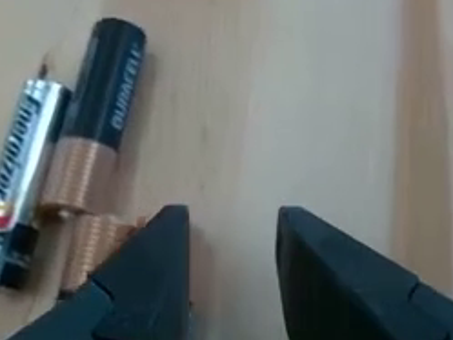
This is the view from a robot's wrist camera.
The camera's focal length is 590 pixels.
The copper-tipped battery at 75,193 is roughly 0.5 in across.
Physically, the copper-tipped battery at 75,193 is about 1.9 in in length.
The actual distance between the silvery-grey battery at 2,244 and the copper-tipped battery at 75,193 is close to 0.8 in.
